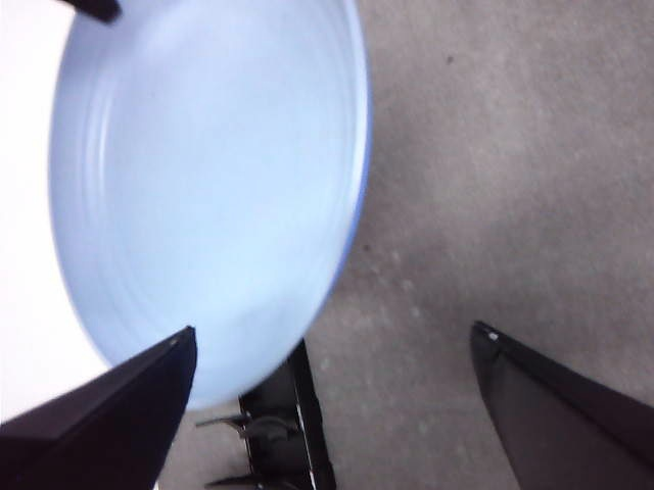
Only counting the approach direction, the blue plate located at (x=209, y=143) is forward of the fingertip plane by 114 millimeters.
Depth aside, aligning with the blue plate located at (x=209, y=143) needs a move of 61 millimeters left and 39 millimeters up.
